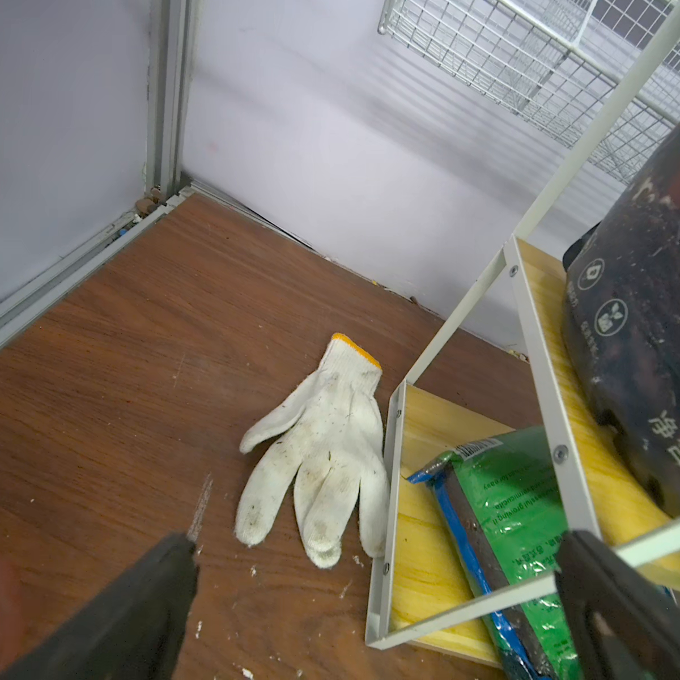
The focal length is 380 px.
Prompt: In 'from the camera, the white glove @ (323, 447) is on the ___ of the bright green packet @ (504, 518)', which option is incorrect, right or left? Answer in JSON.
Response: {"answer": "right"}

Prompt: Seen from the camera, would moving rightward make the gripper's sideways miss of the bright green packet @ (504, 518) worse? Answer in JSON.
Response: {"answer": "no"}

